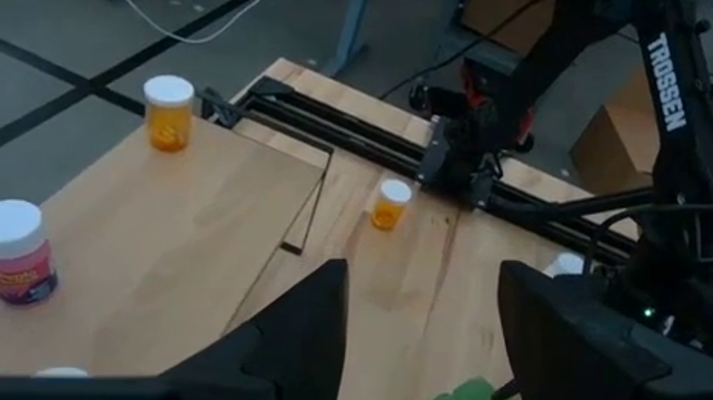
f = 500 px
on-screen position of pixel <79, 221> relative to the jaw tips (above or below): above
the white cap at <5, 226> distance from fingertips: 33.0 cm
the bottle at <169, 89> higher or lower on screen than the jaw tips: higher
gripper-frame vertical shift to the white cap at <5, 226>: down: 6.8 cm
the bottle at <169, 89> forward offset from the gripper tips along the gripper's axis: 39.2 cm
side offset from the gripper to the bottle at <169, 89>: left: 22.2 cm
